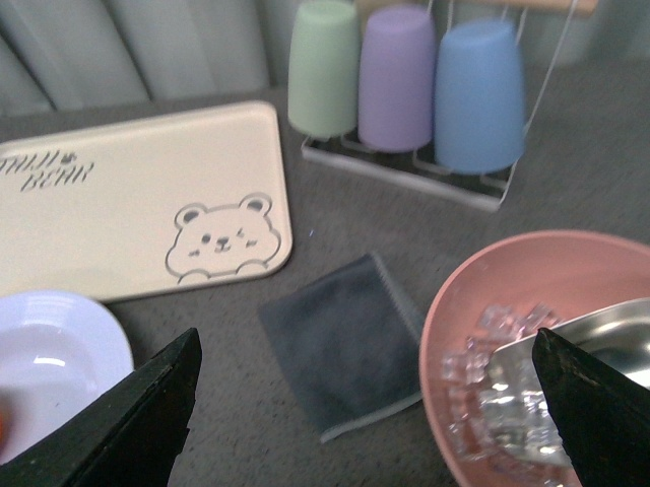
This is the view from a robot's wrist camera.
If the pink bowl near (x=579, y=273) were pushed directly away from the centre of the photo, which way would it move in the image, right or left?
right
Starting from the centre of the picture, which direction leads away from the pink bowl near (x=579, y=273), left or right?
left
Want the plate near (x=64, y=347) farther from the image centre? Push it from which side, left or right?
right
